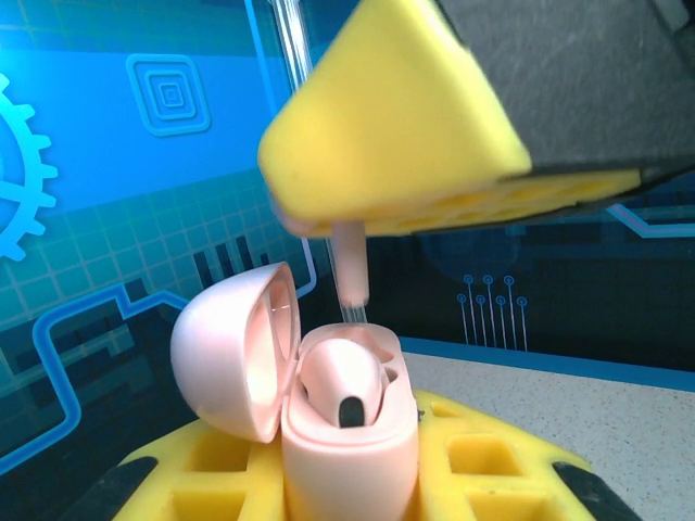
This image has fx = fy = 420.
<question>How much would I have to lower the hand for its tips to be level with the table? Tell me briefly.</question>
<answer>The drop is 341 millimeters.</answer>
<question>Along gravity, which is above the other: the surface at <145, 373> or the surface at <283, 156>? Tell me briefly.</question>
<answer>It's the surface at <283, 156>.</answer>
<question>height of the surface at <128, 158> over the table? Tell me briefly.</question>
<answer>Its height is 449 millimeters.</answer>
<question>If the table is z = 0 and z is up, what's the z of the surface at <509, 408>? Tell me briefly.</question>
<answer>Its height is 0 millimeters.</answer>
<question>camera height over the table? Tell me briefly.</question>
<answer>The camera is at 396 millimeters.</answer>
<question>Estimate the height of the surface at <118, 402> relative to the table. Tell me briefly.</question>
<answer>Its height is 137 millimeters.</answer>
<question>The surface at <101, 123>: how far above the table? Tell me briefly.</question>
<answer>It's 499 millimeters up.</answer>
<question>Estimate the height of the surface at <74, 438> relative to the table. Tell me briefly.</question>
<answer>Its height is 125 millimeters.</answer>
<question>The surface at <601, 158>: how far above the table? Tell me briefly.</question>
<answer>It's 389 millimeters up.</answer>
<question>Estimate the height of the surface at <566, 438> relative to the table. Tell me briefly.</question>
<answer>Its height is 0 millimeters.</answer>
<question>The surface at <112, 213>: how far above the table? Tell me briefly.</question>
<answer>It's 382 millimeters up.</answer>
